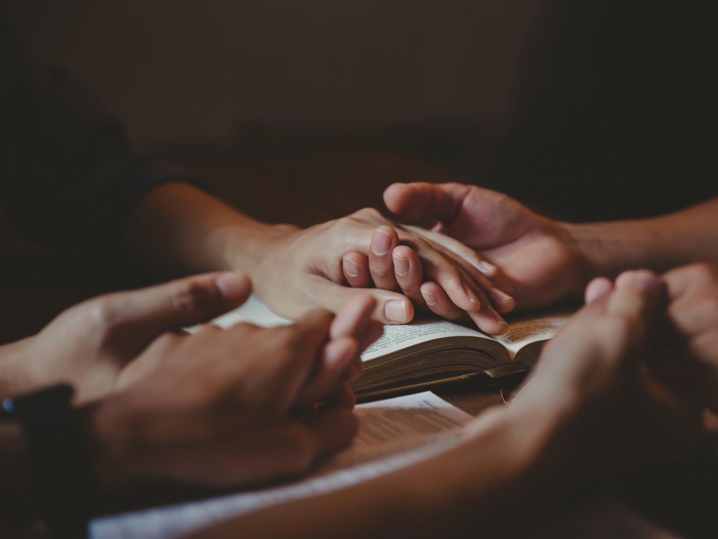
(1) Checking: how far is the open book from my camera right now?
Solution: Roughly 53.7 cm.
